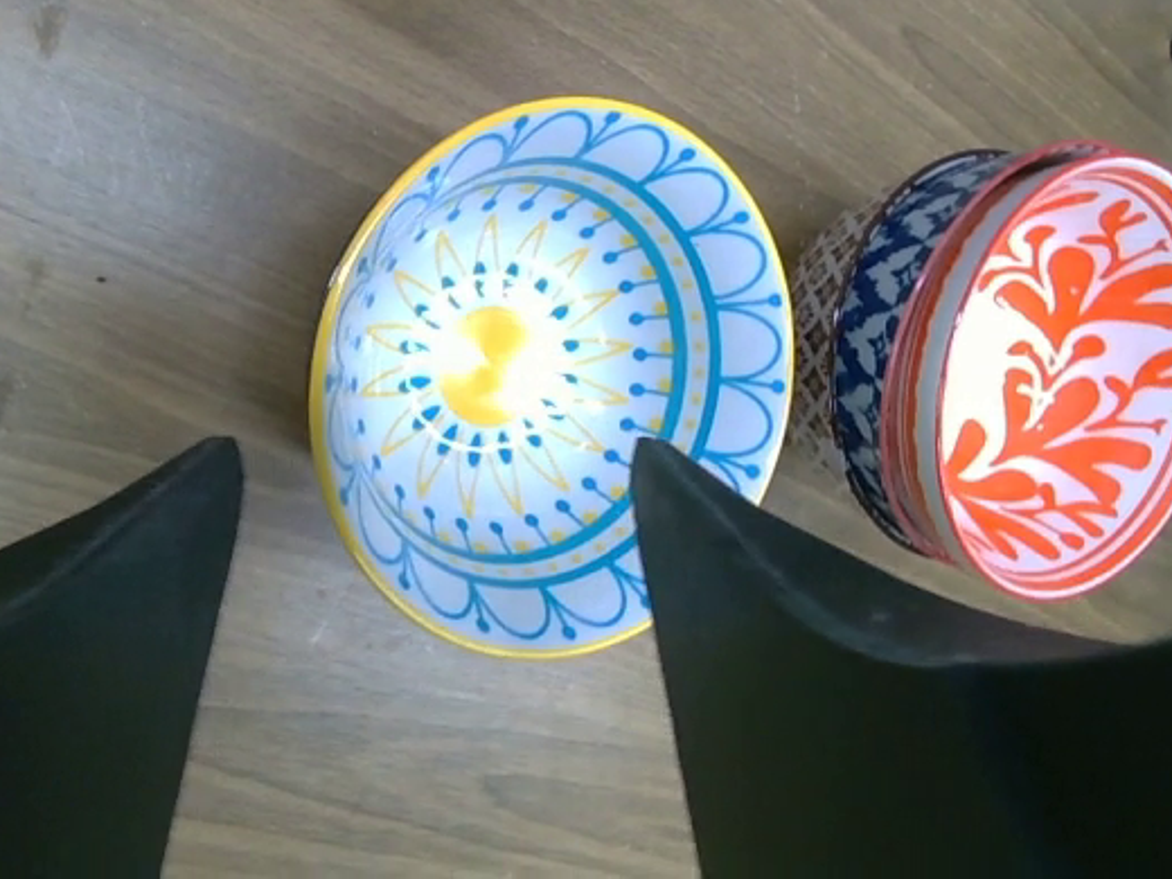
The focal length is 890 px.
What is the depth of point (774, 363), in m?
0.219
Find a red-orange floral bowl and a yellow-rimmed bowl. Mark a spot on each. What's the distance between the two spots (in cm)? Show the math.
Red-orange floral bowl: at (1053, 373), depth ~ 26.8 cm
Yellow-rimmed bowl: at (546, 373), depth ~ 23.8 cm
Difference across the image ~ 15.8 cm
Depth difference = 26.8 - 23.8 = 3.0 cm
Total distance = sqrt(difference across the image**2 + depth difference**2) = sqrt(15.8**2 + 3.0**2) = 16.1 cm
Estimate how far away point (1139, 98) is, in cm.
35.9
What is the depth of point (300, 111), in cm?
23.0
